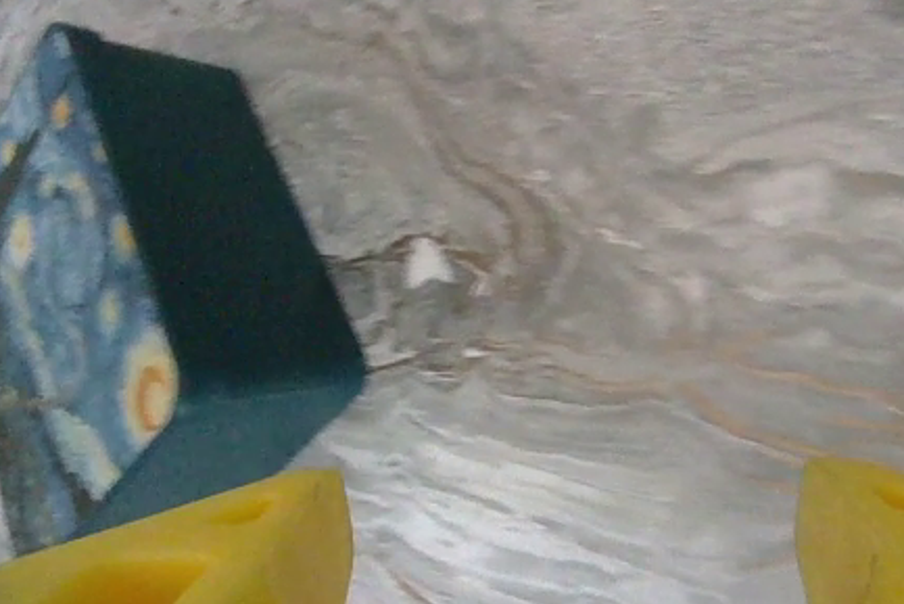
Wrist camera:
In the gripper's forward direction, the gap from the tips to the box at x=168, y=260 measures 16.3 cm.
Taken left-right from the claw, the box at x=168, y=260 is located 13.1 cm to the left.
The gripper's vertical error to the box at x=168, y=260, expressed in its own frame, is 6.1 cm down.
